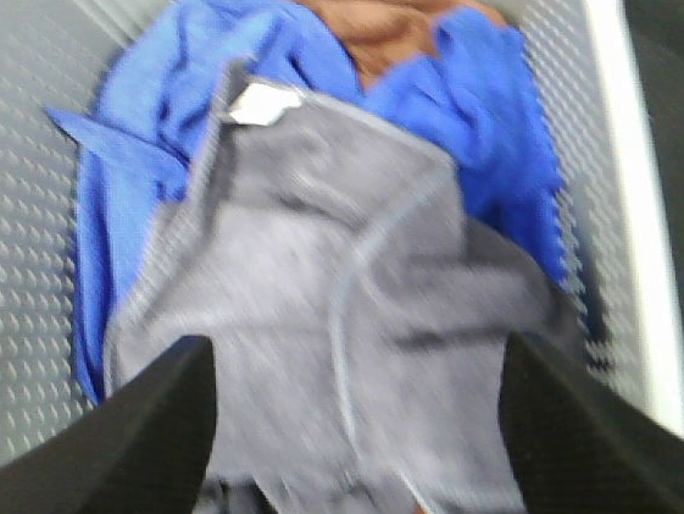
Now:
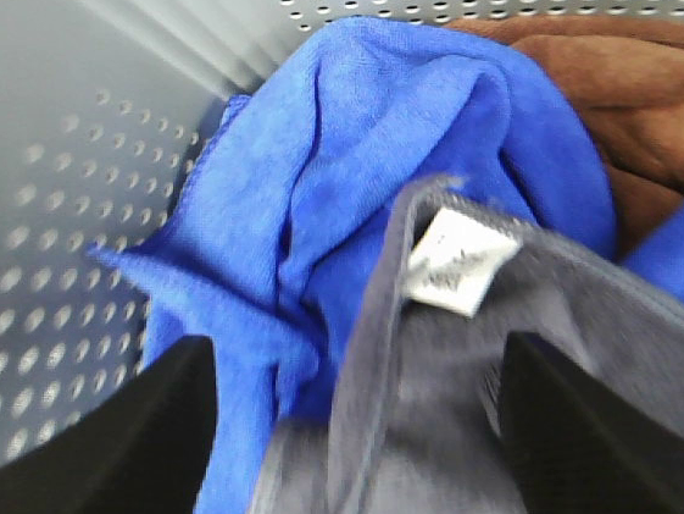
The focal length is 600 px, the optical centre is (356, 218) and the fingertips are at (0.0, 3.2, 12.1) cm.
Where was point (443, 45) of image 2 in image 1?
[257, 3]
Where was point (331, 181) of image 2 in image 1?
[192, 78]
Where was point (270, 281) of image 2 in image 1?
[155, 131]
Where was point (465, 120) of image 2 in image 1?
[269, 41]
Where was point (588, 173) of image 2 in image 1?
[342, 69]
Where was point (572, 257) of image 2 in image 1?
[325, 103]
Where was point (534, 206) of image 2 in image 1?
[311, 86]
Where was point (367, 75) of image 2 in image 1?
[212, 21]
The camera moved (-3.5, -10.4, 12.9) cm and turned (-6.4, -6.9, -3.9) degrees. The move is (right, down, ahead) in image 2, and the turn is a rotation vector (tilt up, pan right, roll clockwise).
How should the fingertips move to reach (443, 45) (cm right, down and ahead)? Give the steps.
Same point in image 1: (257, 3)
Lens distortion: small
With the camera's turn undone = (257, 3) rotated by (6.4, 6.9, 3.9) degrees = (345, -77)
Shift in y = -77 − 45 = -122 px
Pixels from centre = -77 − 218 = -295 px
Depth = (focal length × move down − pixels from centre × move ahead) / shift = (600 × (-10.4) − (-295) × 12.9) / (-122) = (-6240 − (-3805.5)) / (-122) = -2434.5 / (-122) = 20.0 cm
Right of the camera = (x − centre x) × depth / focal length = (443 − 356) × 20.0 / 600 = 2.9 cm
Down from the camera = (y − centre y) × depth / focal length = (45 − 218) × 20.0 / 600 = -5.8 cm
From the fingertips = (right, down, depth) − fingertips = (2.9, -5.8, 20.0) − (0.0, 3.2, 12.1) = (2.9, -9.0, 7.9) cm
Between the fingers? no
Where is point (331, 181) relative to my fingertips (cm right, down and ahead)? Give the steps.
Same point in image 1: (192, 78)
Lens distortion: small
With the camera's turn undone = (192, 78) rotated by (6.4, 6.9, 3.9) degrees = (276, 1)
Shift in y = 1 − 181 = -180 px
Pixels from centre = 1 − 218 = -217 px
Depth = (focal length × move down − pixels from centre × move ahead) / shift = (600 × (-10.4) − (-217) × 12.9) / (-180) = (-6240 − (-2799.3)) / (-180) = -3440.7 / (-180) = 19.1 cm
Right of the camera = (x − centre x) × depth / focal length = (331 − 356) × 19.1 / 600 = -0.8 cm
Down from the camera = (y − centre y) × depth / focal length = (181 − 218) × 19.1 / 600 = -1.2 cm
From the fingertips = (right, down, depth) − fingertips = (-0.8, -1.2, 19.1) − (0.0, 3.2, 12.1) = (-0.8, -4.4, 7.0) cm
Between the fingers? no
